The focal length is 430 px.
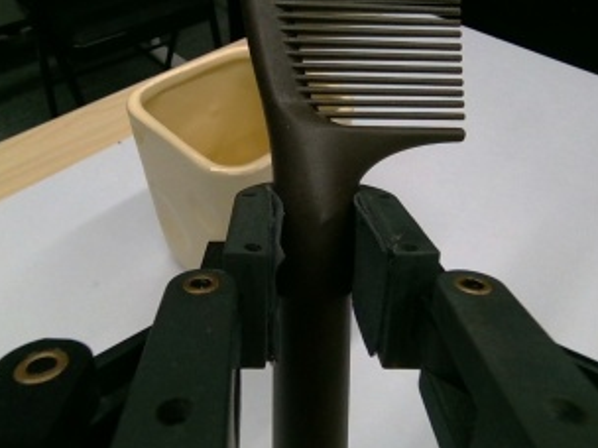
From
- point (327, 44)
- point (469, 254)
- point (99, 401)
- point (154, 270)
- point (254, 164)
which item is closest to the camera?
point (99, 401)

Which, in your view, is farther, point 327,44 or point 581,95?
point 581,95

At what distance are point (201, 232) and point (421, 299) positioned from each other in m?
0.136

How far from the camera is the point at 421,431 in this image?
20.6 cm

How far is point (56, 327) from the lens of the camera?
22.9 centimetres

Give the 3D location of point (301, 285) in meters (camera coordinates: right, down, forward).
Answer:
(0.001, 0.014, 0.099)

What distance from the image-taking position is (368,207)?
0.096 metres

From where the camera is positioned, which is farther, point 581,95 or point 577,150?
point 581,95

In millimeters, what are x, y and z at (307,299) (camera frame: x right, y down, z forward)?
(2, 17, 99)

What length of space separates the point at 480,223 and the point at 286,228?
0.234 meters

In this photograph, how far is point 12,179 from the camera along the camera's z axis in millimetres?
332

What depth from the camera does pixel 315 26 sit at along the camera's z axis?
0.098m

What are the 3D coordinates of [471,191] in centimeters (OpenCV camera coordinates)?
(12.6, -2.4, 31.7)

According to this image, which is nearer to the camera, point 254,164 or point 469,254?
point 254,164

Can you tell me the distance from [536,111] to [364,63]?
0.359 meters

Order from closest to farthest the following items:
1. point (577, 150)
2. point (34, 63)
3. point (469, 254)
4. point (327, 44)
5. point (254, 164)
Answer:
point (327, 44) → point (254, 164) → point (469, 254) → point (577, 150) → point (34, 63)

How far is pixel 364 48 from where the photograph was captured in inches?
3.91

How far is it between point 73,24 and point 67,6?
0.098m

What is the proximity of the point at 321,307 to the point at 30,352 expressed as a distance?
0.193 ft

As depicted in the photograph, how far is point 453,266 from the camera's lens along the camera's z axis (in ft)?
0.890

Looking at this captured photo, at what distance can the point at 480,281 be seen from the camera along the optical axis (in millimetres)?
74

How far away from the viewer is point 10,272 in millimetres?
251

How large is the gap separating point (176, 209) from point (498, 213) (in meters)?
0.222
